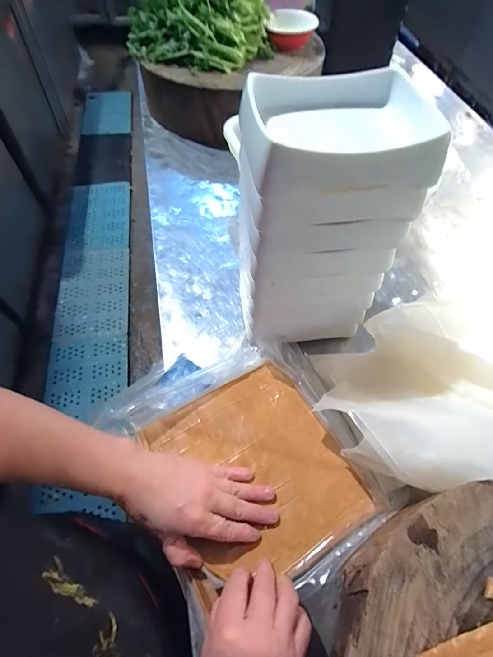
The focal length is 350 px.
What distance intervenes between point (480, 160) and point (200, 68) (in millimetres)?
616

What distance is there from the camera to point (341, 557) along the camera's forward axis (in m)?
0.35

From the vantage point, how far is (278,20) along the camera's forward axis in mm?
728

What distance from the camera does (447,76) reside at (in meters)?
1.42

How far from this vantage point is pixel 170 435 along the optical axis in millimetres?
416

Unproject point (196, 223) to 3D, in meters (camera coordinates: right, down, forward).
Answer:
(-0.090, -0.188, 0.622)

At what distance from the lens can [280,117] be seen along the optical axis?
0.33 m

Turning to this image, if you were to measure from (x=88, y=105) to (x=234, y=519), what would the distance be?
2.53 metres

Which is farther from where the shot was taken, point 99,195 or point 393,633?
point 99,195

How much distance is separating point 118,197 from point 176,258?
1432 millimetres

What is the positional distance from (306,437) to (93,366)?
3.584 ft

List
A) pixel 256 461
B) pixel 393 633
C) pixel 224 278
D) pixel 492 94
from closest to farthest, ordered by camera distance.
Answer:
pixel 393 633 → pixel 256 461 → pixel 224 278 → pixel 492 94

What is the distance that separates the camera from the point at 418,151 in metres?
0.26

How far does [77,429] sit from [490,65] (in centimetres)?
180.5

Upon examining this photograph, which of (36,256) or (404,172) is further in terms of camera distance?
(36,256)

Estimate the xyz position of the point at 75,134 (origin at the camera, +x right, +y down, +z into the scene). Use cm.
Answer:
(-99.9, -113.7, 202.8)

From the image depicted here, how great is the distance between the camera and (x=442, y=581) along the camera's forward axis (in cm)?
26.4

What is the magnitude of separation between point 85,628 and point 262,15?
0.96 metres

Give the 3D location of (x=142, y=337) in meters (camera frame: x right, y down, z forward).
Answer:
(-0.417, 0.037, 1.397)

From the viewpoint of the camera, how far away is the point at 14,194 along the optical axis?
4.201 feet

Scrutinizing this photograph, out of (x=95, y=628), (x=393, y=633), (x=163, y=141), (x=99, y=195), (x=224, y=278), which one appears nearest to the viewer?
(x=95, y=628)

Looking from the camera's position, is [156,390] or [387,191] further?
[156,390]

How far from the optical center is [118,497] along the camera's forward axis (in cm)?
31.3
